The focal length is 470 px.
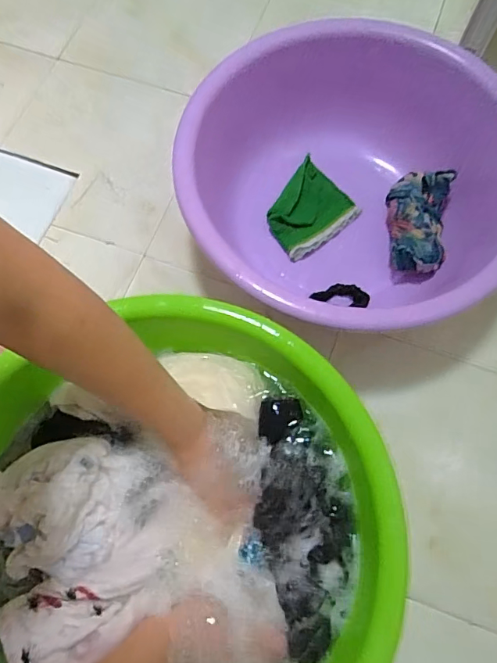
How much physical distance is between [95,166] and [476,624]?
795 millimetres

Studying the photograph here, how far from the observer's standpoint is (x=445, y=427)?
1.980 feet

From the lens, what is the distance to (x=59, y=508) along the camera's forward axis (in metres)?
0.436

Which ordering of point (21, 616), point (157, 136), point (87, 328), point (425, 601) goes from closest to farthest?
1. point (87, 328)
2. point (21, 616)
3. point (425, 601)
4. point (157, 136)

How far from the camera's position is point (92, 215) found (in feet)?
2.352

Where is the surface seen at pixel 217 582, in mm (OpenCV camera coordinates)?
(-30, 244, 458)

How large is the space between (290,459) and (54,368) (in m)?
0.248

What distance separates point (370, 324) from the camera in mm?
483

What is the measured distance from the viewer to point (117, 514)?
0.478 m

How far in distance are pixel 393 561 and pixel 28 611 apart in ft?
1.095

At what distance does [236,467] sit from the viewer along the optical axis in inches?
19.14

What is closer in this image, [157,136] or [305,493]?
[305,493]

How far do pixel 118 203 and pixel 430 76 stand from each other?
0.463 meters

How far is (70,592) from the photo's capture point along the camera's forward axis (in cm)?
43.5

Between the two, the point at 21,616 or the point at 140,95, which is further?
the point at 140,95

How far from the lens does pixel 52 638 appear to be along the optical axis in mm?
410

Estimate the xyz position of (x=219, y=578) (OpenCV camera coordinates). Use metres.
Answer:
(-0.028, 0.241, 0.458)

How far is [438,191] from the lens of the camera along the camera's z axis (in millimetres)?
655

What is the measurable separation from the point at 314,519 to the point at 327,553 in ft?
0.107

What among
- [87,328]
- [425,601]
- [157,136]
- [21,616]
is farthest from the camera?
[157,136]

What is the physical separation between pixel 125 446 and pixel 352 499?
24.3 cm

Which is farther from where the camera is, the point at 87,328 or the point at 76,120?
the point at 76,120

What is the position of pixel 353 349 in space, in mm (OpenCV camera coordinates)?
(137, 24, 613)
